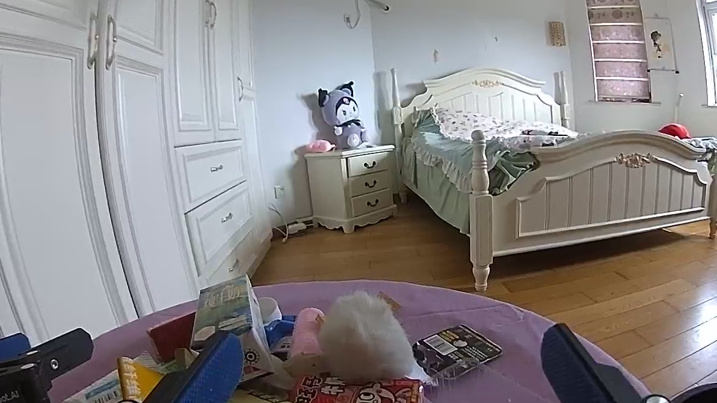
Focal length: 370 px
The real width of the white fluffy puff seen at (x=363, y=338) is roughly 5.6 cm.
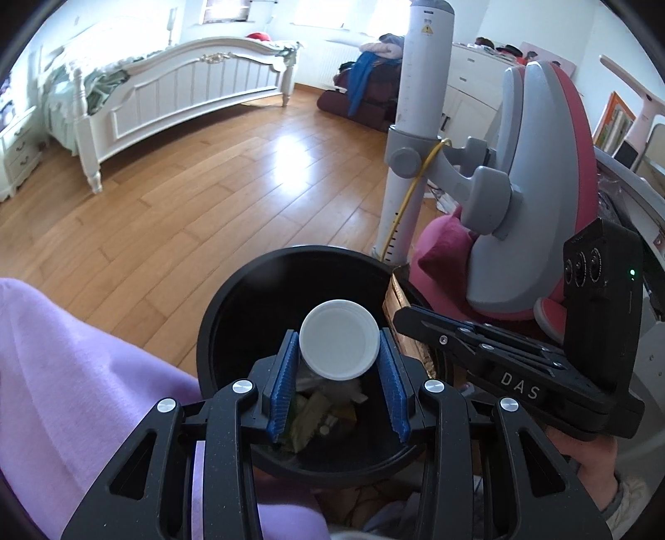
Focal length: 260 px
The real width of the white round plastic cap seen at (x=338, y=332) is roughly 3.5 cm.
